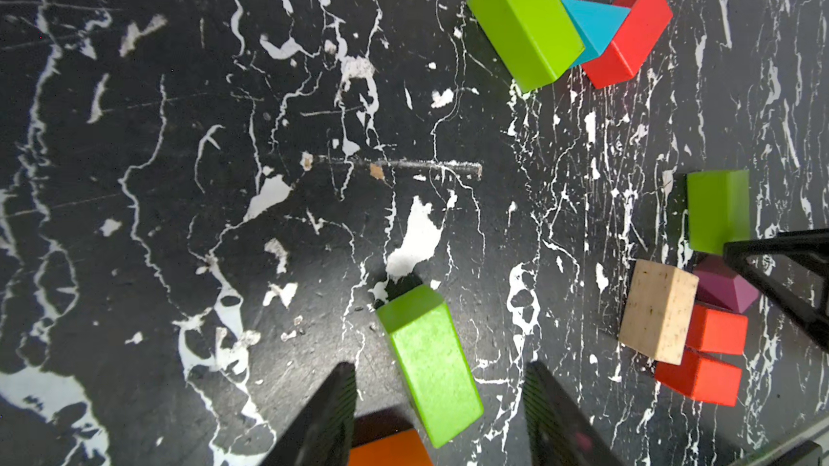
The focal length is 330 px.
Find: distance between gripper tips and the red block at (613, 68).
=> Approx. 19.4 centimeters
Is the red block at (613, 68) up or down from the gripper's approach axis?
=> Up
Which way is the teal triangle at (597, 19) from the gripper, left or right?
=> Right
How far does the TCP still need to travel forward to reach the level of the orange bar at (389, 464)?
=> Approx. 2.1 centimeters
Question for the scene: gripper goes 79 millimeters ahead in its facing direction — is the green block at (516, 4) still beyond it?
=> Yes
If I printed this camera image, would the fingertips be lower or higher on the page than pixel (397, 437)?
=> Higher
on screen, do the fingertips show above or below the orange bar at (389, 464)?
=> Above
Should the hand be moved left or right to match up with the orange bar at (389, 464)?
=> Left
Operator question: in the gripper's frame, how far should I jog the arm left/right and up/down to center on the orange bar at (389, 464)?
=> Left 2.5 centimeters and down 8.6 centimeters
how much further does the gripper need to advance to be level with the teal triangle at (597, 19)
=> Approx. 14.2 centimeters
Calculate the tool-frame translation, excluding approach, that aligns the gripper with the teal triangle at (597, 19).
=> Right 8.7 centimeters and up 8.8 centimeters
